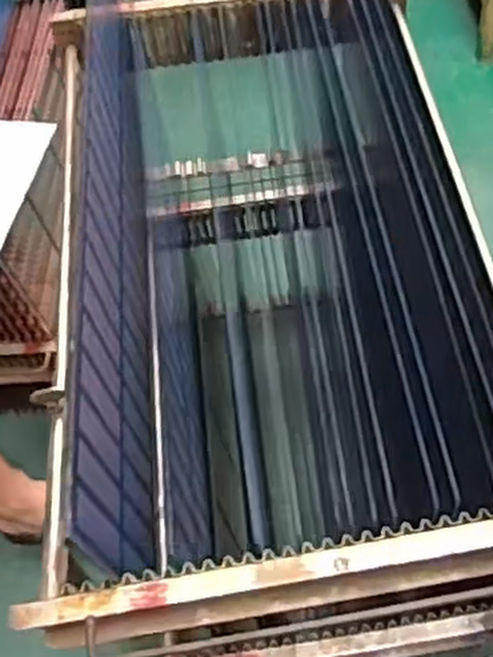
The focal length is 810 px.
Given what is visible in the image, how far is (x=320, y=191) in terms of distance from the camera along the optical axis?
1.040 metres

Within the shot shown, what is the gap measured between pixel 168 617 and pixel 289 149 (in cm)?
61.3

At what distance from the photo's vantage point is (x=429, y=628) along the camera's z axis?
0.858 meters

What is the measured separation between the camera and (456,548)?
56.2 centimetres

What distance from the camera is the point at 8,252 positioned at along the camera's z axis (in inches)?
40.28

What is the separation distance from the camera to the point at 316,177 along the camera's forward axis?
3.407ft

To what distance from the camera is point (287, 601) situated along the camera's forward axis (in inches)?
25.30

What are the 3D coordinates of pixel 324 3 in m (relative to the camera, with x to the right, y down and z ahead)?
(0.094, -0.390, 0.934)

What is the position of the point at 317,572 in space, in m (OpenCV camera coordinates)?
(0.050, 0.164, 0.560)

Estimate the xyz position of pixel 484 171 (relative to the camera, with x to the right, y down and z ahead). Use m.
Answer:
(0.484, -0.321, 1.581)

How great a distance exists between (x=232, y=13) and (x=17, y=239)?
1.264 ft

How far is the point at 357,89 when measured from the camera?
0.965m

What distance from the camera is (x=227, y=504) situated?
1089 mm

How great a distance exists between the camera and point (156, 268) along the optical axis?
1.116 meters

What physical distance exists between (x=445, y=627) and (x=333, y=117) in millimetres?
606
